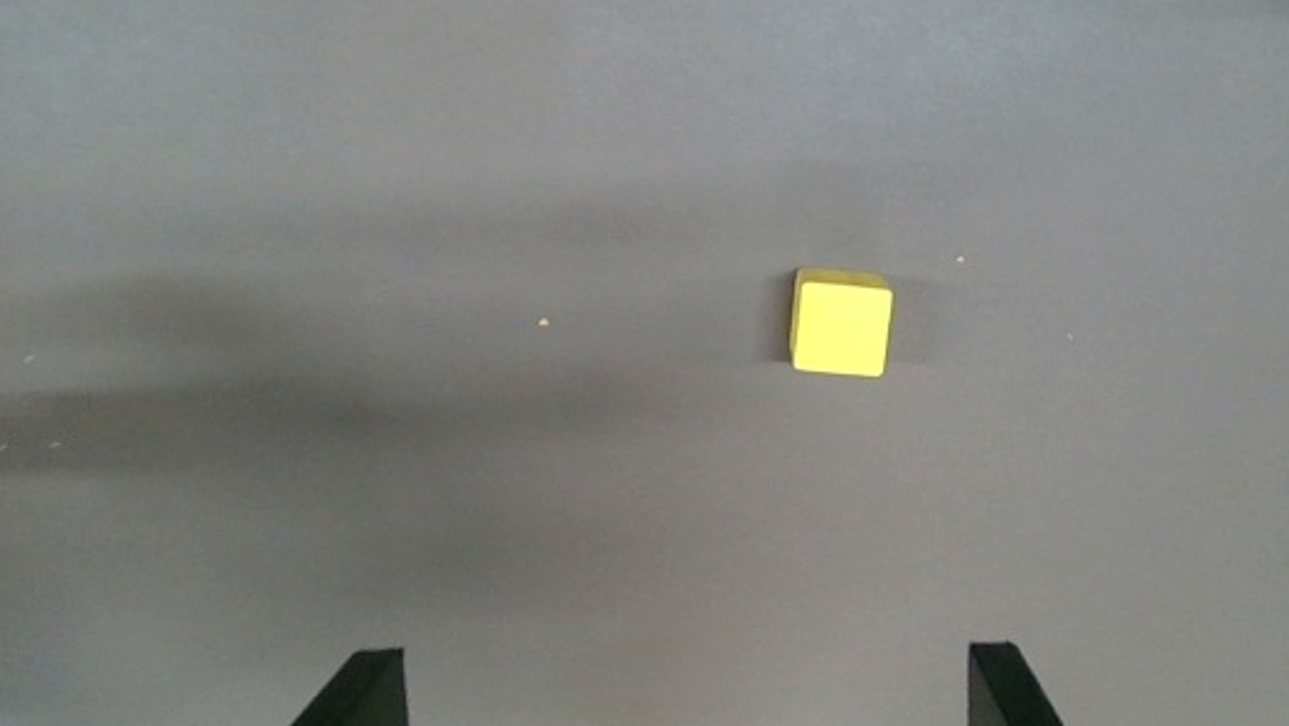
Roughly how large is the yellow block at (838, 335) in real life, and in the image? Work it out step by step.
True span: about 5.7 cm
Edges: (835, 375), (845, 272)
Span in the image = sqrt((845 - 835)^2 + (375 - 272)^2) = 103 px
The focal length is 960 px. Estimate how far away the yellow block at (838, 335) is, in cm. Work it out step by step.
Distance from the camera = focal length * true span / span in the image = 960 * 5.7 / 103 = 53.1 cm
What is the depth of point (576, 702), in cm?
62.2
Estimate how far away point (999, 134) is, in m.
0.540
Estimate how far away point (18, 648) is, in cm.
61.4
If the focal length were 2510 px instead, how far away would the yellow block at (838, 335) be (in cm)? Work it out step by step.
Distance from the camera = focal length * true span / span in the image = 2510 * 5.7 / 103 = 138.9 cm
